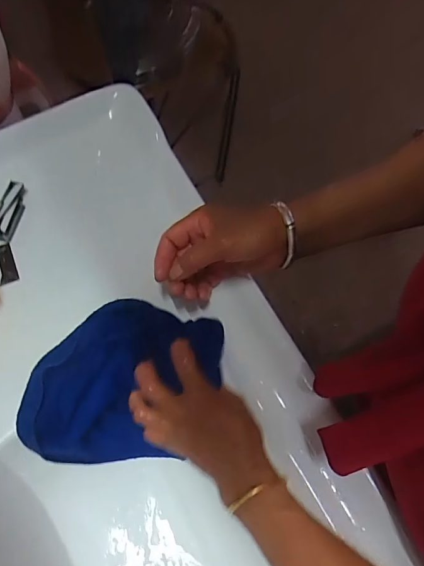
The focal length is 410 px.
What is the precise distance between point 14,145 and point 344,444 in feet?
1.57

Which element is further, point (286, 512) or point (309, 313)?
point (309, 313)

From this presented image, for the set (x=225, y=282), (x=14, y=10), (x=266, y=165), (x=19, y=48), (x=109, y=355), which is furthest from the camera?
(x=266, y=165)

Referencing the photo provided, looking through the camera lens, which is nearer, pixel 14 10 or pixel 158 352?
pixel 158 352

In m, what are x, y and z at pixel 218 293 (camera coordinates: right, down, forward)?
(0.003, 0.016, 0.442)

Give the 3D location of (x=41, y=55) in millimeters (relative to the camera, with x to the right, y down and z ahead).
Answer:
(-480, -596, 1217)

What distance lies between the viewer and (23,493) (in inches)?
14.73

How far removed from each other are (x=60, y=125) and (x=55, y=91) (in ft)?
3.17

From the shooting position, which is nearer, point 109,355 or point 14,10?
point 109,355

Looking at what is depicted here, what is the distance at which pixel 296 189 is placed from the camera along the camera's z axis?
209.6cm

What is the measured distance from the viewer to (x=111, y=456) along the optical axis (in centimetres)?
43.1

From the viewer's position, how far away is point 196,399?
0.36 m

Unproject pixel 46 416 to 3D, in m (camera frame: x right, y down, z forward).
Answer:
(-0.161, 0.129, 0.356)

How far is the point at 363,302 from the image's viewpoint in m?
1.40

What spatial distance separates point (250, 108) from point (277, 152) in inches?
11.40

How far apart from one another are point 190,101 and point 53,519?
49.58 inches

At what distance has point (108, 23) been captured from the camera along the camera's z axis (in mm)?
1175

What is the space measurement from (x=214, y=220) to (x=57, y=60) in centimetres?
109.6

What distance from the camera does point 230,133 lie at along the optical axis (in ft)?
5.42

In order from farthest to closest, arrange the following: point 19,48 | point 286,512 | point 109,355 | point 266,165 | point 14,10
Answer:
point 266,165 → point 19,48 → point 14,10 → point 109,355 → point 286,512

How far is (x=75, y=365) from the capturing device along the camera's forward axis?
1.243 feet

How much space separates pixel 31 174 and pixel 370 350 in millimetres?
443

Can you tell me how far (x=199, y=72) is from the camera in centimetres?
133.9
